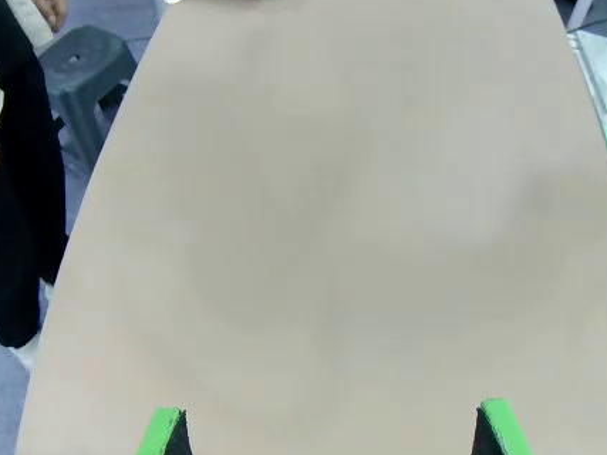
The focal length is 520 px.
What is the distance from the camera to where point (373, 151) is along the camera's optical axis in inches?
21.54

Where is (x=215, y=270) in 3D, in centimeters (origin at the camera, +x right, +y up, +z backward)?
(-8.2, -4.0, -47.4)

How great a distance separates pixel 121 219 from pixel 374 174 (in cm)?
26.4

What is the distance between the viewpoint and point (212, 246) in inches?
19.19

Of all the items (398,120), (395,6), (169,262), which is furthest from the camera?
(395,6)

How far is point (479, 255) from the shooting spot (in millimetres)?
481

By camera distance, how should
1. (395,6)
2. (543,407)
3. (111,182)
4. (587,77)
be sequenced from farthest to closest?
(587,77)
(395,6)
(111,182)
(543,407)

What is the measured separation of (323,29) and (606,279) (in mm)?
469

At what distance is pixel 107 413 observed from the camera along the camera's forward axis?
15.88 inches

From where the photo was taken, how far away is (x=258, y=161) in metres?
0.54

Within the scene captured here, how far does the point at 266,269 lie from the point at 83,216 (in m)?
0.21

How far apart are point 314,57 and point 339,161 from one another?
0.566ft

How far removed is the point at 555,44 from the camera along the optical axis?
0.66 metres

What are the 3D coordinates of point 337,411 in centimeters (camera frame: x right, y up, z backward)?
(2.7, -15.1, -40.5)

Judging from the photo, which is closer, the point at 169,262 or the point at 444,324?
the point at 444,324

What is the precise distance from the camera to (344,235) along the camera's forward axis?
493 mm

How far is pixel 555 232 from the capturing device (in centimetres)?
49.4

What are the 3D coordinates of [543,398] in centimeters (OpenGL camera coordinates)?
(21.3, -14.9, -40.5)

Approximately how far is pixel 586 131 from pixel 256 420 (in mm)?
512

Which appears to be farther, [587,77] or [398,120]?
[587,77]

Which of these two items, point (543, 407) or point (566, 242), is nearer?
point (543, 407)

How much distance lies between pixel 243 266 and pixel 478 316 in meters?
0.22

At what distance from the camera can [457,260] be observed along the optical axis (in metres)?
0.48
